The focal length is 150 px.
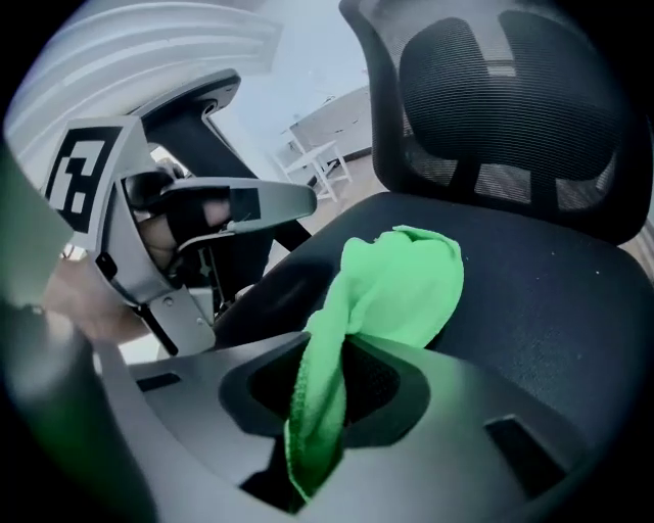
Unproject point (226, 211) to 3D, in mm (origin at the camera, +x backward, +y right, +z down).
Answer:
(-75, -56, -25)

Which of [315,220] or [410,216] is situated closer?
[410,216]

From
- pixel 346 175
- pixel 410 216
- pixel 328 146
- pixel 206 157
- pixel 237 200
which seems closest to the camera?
pixel 237 200

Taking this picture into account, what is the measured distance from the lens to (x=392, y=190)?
30.8 centimetres

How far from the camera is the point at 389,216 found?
8.51 inches

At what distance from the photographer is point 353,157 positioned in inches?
75.72

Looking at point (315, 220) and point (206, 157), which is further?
point (315, 220)

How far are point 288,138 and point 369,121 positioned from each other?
3.265 feet

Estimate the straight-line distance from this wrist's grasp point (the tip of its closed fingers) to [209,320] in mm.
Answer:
76

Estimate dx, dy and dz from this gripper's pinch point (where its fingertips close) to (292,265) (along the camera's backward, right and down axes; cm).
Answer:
(-9.7, -4.0, -4.2)

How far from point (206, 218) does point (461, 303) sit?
0.634ft

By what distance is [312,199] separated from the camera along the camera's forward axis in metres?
0.12

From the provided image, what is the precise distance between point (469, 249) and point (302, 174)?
200.5 cm

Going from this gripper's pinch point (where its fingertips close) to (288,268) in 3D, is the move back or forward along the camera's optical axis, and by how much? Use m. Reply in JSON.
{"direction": "forward", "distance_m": 0.096}

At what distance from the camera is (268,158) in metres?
1.31

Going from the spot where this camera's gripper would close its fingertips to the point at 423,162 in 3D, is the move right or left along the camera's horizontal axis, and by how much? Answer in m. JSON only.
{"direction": "right", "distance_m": 0.174}

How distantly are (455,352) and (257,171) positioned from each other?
1855mm

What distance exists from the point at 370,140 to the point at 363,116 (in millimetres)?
333

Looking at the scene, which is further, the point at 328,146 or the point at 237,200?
the point at 328,146

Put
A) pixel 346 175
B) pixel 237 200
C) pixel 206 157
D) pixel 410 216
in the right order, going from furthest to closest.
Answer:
pixel 346 175, pixel 410 216, pixel 206 157, pixel 237 200

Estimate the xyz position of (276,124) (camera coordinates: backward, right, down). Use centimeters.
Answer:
(-136.5, -57.3, -150.3)

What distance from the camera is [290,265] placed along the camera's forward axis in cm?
20.5

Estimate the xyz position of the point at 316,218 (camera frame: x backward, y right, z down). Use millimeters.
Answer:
(-1332, -97, -347)

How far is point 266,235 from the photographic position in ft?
0.42

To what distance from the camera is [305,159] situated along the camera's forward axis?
1.21m

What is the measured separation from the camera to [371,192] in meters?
1.18
